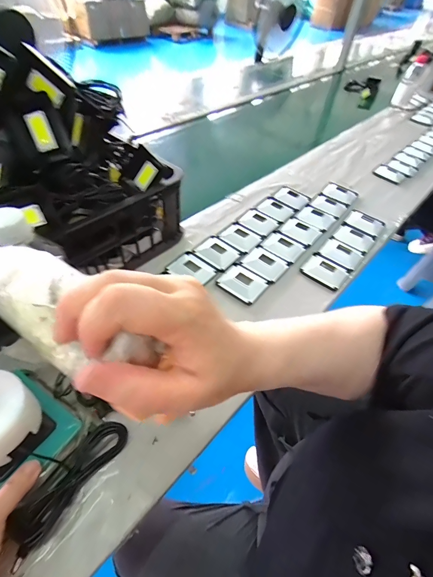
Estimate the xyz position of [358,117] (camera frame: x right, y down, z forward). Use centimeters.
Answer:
(76.1, -91.3, 158.6)

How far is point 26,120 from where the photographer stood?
377mm

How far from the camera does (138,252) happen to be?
0.537 meters

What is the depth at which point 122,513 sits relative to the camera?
31.6 cm

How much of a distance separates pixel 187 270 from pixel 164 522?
0.403 m

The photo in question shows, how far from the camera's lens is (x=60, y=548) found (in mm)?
294

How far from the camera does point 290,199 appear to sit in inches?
27.96

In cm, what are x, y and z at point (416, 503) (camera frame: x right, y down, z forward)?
(12.0, 12.9, 17.9)

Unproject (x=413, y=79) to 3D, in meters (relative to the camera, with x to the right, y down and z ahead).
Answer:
(0.787, -0.837, 1.188)

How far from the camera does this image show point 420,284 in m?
1.761

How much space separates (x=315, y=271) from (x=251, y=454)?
0.612 m

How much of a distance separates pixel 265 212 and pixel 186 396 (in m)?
0.582

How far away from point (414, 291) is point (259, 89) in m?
1.475

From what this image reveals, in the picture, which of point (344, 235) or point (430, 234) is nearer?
point (344, 235)

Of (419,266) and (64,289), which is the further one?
(419,266)

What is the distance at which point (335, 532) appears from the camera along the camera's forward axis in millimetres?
219

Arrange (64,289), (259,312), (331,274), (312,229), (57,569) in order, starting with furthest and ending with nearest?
(312,229)
(331,274)
(259,312)
(57,569)
(64,289)

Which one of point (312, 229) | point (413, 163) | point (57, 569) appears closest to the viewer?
point (57, 569)

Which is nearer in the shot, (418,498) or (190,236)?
(418,498)

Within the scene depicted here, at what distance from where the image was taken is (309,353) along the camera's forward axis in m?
0.245

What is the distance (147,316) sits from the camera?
0.450 feet

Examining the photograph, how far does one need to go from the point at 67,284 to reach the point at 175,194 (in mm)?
381

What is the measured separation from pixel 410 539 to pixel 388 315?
19.1 cm
